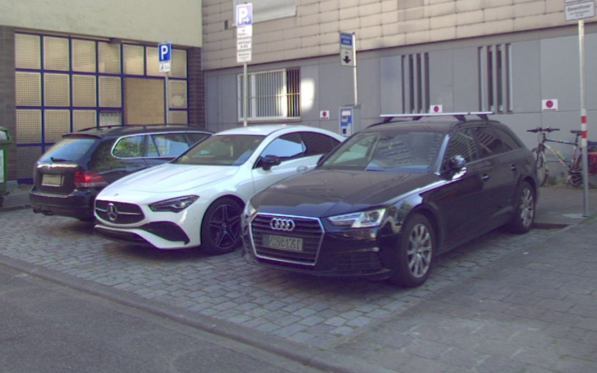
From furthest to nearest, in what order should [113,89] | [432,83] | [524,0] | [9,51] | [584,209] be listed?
[113,89] → [9,51] → [432,83] → [524,0] → [584,209]

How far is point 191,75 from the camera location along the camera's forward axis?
18.3m

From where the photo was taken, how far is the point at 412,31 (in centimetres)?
1339

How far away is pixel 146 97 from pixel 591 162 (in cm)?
2049

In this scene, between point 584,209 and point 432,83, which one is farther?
point 432,83

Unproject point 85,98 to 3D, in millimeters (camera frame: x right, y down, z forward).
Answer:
(-5479, -2199, 16068)

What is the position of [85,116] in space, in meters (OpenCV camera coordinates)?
(-5.46, -1.76, 16.09)

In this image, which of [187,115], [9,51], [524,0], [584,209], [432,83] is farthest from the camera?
[187,115]

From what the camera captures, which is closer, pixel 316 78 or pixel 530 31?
pixel 530 31

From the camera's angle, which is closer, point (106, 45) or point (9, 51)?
point (9, 51)

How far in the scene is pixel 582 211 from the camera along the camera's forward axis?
8679mm

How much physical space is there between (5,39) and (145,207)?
31.5 feet

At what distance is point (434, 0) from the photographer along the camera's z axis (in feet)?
42.5

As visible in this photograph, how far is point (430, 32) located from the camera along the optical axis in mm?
13084

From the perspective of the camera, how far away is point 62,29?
15.2 metres

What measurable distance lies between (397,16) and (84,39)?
8.07m

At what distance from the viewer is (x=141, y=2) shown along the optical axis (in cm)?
1679

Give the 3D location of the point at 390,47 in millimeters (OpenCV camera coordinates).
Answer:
(2065, -3025, 13786)

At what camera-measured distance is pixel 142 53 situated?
56.5ft

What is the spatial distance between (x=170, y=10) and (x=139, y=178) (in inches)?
425

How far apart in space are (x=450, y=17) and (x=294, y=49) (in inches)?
175

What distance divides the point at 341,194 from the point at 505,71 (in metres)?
7.90

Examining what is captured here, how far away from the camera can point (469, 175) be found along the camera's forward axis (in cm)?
635
